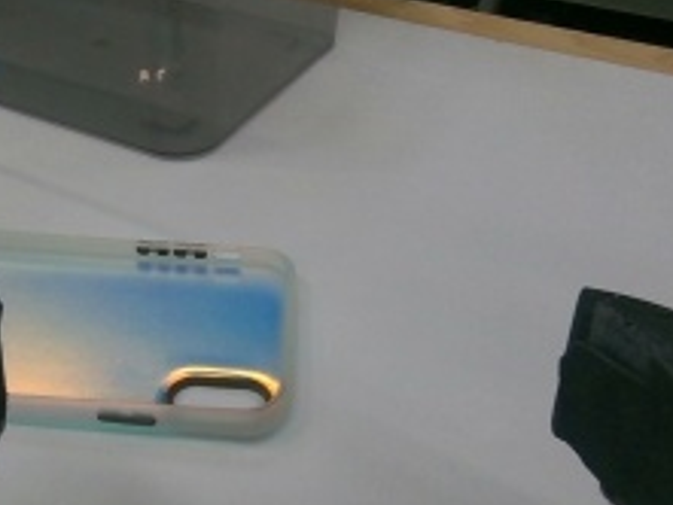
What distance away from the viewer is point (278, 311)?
216mm

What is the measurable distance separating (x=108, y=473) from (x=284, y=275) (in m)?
0.093

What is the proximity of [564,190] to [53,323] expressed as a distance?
208 millimetres

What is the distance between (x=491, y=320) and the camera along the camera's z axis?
8.85 inches

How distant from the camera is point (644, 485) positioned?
0.084 metres

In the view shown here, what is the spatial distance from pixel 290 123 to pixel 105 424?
18.1 cm

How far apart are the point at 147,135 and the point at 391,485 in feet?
0.575

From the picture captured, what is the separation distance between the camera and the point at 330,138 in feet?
1.001

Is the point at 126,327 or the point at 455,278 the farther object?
the point at 455,278

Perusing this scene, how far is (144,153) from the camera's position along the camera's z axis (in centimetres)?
27.9

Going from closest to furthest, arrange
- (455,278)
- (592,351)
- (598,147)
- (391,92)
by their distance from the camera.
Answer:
(592,351) < (455,278) < (598,147) < (391,92)

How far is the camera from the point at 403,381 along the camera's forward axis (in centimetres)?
20.0

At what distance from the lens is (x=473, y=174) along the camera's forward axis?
29.3 cm

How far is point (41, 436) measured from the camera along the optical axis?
167mm

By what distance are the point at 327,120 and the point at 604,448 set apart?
24.8cm

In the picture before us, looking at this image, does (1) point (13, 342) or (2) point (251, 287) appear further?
(2) point (251, 287)

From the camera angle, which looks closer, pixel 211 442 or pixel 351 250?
pixel 211 442

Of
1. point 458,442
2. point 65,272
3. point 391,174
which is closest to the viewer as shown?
point 458,442

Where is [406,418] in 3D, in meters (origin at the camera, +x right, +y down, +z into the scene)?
(0.019, 0.047, 0.190)

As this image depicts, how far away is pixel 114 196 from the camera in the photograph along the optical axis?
254 mm

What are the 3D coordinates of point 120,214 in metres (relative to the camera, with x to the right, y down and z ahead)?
(-0.083, -0.015, 0.246)

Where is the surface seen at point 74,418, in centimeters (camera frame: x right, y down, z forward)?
(-7.2, 4.6, 17.2)

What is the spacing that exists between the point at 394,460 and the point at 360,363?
34 mm
